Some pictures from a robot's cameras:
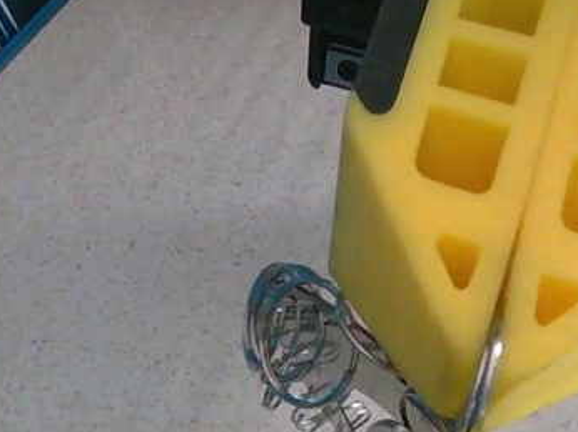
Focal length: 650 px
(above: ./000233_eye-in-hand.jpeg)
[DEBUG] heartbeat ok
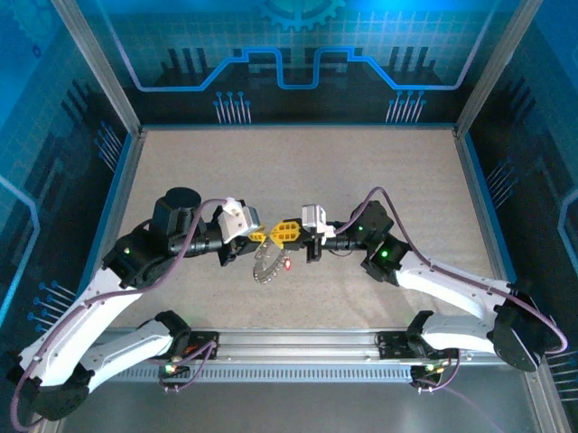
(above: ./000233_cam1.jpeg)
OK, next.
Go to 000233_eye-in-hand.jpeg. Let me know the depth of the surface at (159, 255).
The surface at (159, 255) sits about 21.0 inches away.
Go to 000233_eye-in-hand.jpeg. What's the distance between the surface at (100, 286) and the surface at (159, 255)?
About 2.0 inches, straight-line.
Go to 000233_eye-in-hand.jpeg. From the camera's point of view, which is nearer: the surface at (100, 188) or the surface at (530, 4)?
That would be the surface at (530, 4).
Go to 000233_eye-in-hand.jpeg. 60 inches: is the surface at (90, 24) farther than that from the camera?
No
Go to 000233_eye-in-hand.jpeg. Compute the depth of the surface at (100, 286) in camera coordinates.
About 20.7 inches from the camera.
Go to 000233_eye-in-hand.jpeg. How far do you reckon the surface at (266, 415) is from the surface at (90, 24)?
Best guess: 21.9 inches.
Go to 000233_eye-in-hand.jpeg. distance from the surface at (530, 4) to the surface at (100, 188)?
It comes to 21.6 inches.
